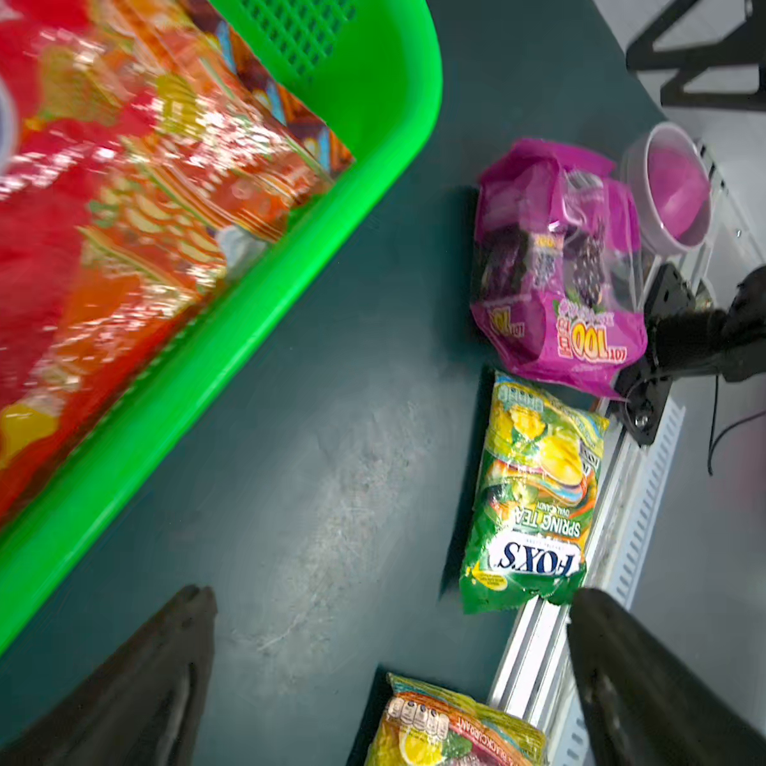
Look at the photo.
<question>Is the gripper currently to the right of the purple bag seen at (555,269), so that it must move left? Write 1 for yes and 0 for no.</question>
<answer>0</answer>
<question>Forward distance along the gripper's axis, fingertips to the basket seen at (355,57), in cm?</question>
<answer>22.3 cm in the pointing direction.</answer>
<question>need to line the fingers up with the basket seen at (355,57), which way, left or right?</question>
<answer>That's left.</answer>
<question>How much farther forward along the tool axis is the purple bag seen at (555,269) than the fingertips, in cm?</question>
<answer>23.5 cm in the pointing direction.</answer>
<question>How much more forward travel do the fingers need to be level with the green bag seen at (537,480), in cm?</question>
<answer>Estimated 19.2 cm.</answer>
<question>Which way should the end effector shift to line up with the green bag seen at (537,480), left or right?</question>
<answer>Going by the photo, right.</answer>
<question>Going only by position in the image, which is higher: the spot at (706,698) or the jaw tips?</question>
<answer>In the image, the jaw tips appear higher than the spot at (706,698).</answer>
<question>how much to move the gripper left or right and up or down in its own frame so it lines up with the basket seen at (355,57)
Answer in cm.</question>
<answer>The alignment correction needed for the basket seen at (355,57) in the gripper's own frame is 2.1 cm to the left and 12.7 cm up.</answer>
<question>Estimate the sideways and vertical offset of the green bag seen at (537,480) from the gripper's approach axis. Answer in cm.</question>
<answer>It's 10.8 cm to the right and 12.6 cm down.</answer>
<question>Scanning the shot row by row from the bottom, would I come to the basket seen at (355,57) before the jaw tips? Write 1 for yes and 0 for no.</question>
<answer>0.</answer>
